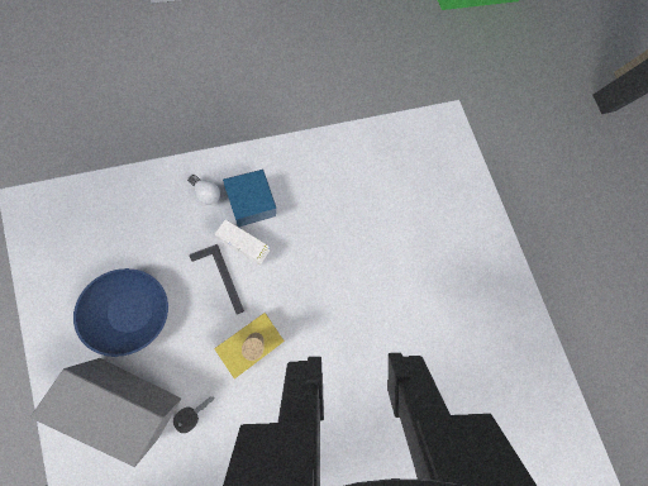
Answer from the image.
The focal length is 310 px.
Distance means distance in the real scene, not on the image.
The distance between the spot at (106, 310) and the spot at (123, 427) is 123 mm.
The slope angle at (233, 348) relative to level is 0°.
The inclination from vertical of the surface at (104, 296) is 52°.
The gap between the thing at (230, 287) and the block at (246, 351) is 14 mm.
